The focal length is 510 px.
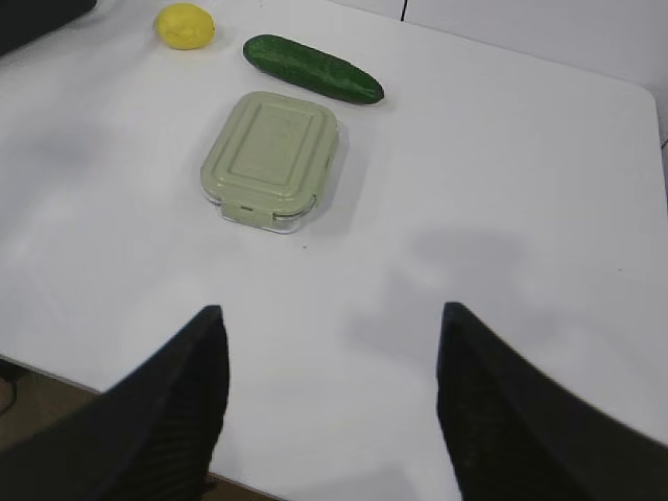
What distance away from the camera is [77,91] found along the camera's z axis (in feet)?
1.898

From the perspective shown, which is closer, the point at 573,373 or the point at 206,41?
the point at 573,373

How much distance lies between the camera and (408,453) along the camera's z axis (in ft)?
1.263

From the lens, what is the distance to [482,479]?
0.308 feet

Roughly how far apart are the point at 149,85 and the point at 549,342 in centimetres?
50.2

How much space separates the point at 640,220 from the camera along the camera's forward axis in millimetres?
532

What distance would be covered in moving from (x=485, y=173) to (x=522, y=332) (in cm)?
18.4

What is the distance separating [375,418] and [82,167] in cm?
37.3

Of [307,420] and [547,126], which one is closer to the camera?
[307,420]

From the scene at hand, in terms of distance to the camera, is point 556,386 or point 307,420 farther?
point 307,420

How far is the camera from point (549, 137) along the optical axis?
1.950 ft

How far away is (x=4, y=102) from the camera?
560 mm

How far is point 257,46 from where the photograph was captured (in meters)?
0.595

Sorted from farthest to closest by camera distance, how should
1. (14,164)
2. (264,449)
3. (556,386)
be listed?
1. (14,164)
2. (264,449)
3. (556,386)

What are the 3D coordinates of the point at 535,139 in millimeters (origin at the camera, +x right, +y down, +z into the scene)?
(229, -106, 592)

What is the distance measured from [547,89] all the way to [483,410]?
0.635 metres

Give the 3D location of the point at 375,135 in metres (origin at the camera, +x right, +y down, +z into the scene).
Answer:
(0.043, -0.109, 0.577)

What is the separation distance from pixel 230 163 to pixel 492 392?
40.0cm

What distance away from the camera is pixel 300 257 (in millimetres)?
477

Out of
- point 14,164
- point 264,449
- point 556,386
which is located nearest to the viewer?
point 556,386

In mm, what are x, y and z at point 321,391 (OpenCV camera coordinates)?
(-12, 127, 407)

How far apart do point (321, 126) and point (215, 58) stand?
22.1 centimetres

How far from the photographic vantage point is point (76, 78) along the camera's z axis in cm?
59.0
